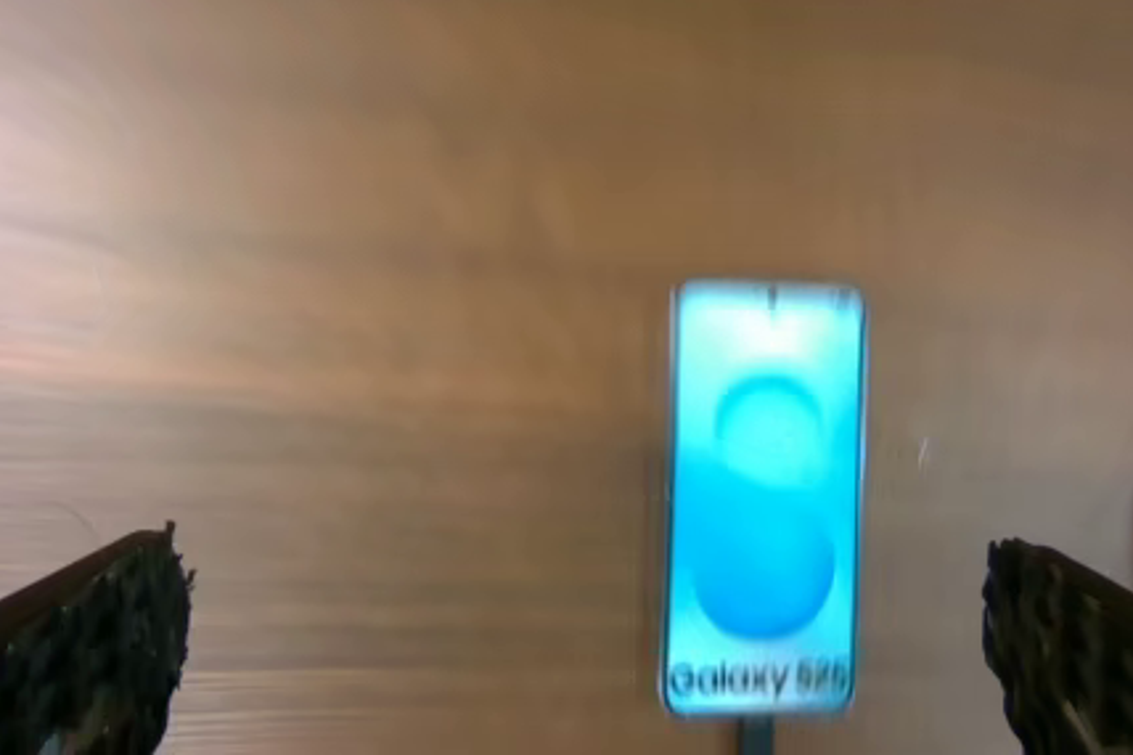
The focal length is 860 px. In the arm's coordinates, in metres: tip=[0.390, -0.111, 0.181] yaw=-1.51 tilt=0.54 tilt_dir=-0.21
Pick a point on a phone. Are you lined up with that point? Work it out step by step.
Phone: pixel (769, 335)
Spot straight below the gripper: (505, 416)
Gap right in the picture ≈ 0.091 m
Gap up in the picture ≈ 0.029 m
Picture right, in the arm's axes = (cos(yaw), sin(yaw)) = (cos(-1.51), sin(-1.51)) = (0.061, -0.998)
Picture up, in the arm's axes = (-sin(yaw), cos(yaw)) = (0.998, 0.061)
Move = gap right × picture right + gap up × picture up = 0.091 × (0.061, -0.998) + 0.029 × (0.998, 0.061) = (0.034, -0.089) m
Target = tip + move = (0.390, -0.111) + (0.034, -0.089) = (0.424, -0.200) m
Length of the move = √(0.034² + (-0.089)²) = 0.095 m
Lined up (within 0.02 m)? 0.095 ≥ 0.02, so no
